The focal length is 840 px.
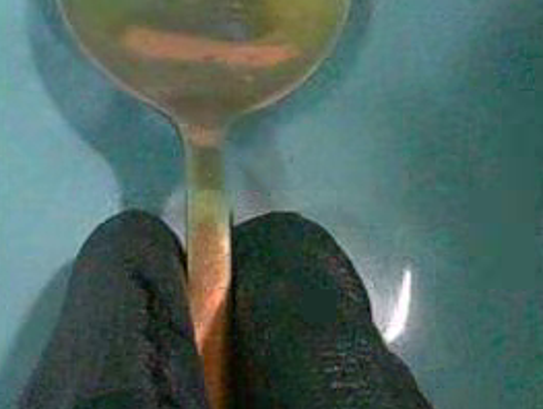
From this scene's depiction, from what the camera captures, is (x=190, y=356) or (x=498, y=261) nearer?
(x=190, y=356)

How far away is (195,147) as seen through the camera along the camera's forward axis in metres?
0.098

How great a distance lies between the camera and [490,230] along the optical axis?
11.2 centimetres

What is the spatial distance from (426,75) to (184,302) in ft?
0.175

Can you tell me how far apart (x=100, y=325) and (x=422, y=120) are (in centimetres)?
5.9

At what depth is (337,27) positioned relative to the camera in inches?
4.15

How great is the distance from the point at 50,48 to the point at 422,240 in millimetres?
54

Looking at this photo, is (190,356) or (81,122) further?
(81,122)

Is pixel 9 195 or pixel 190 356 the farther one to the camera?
pixel 9 195

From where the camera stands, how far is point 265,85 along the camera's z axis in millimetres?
101

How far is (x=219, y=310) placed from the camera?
8.5 cm

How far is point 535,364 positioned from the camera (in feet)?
0.356

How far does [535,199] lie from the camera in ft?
0.369

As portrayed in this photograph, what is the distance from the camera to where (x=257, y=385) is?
0.073 m

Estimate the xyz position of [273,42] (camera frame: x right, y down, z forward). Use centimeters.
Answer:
(0.0, -2.0, 10.2)

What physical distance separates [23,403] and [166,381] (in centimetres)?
1.3

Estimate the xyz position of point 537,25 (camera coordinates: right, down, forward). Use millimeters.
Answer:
(34, -23, 114)

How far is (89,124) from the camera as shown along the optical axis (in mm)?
104

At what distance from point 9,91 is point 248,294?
1.75 inches

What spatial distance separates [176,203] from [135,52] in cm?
1.9

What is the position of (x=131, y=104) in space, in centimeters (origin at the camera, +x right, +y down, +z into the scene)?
(-1.8, -1.3, 10.4)
